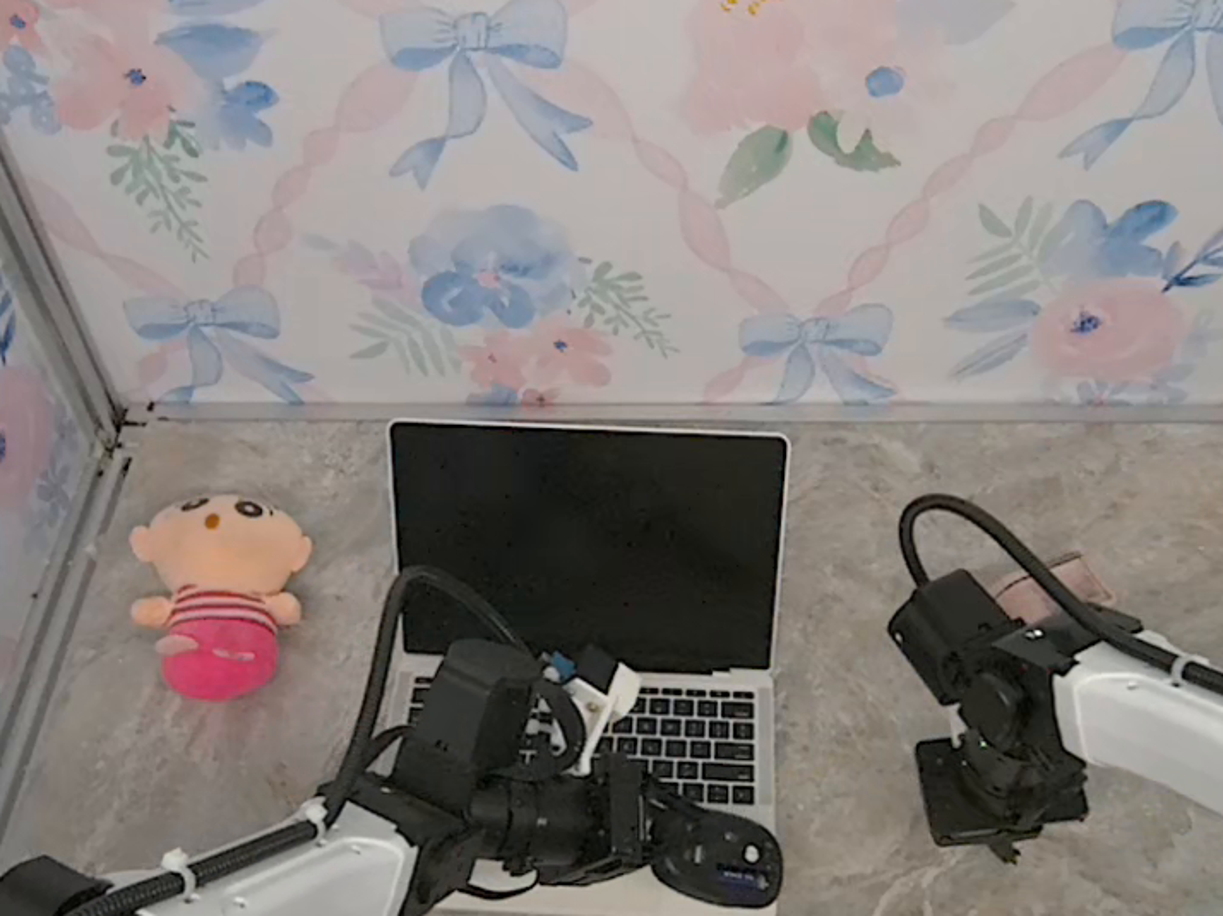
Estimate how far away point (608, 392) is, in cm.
124.6
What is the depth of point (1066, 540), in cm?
113.6
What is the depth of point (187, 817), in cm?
96.7
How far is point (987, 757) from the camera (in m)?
0.75
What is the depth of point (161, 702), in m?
1.02
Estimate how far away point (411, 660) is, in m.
1.04
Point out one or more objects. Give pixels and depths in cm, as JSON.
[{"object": "pink plush doll", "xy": [225, 564], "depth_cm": 103.5}]
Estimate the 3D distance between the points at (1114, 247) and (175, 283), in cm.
83.3
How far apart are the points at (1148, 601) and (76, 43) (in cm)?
97.1
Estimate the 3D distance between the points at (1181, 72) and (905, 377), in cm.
36.0
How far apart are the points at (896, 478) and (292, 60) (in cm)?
62.5
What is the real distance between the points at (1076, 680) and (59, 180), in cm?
89.6
